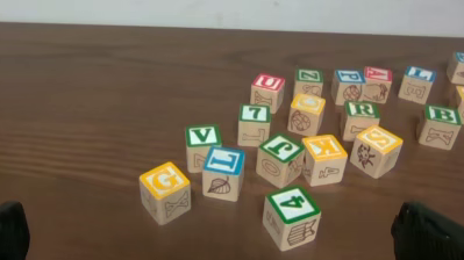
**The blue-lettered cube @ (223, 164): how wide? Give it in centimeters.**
3.3 centimeters

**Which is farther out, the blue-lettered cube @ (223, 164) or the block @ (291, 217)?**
the blue-lettered cube

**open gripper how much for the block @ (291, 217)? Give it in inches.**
1.6 inches

